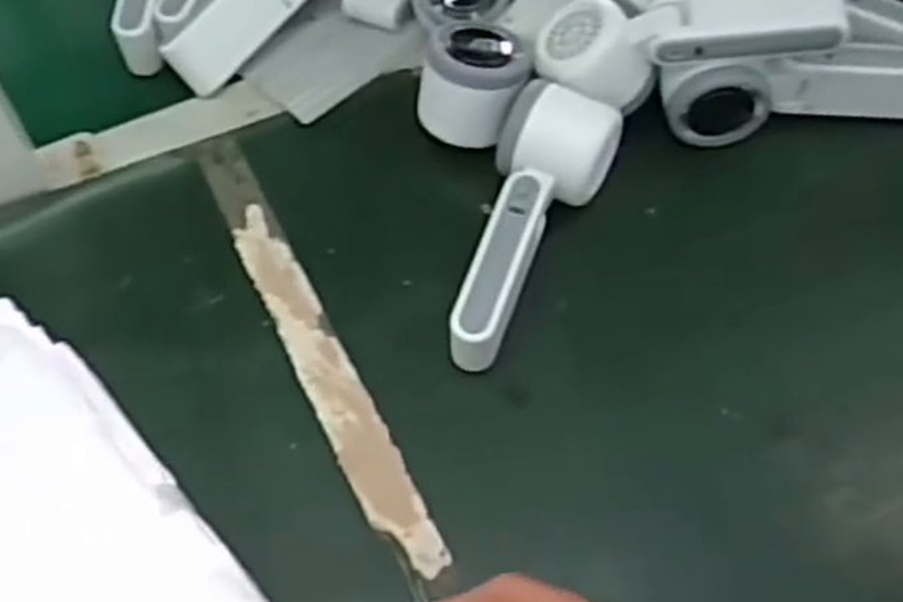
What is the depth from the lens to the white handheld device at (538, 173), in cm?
54.2
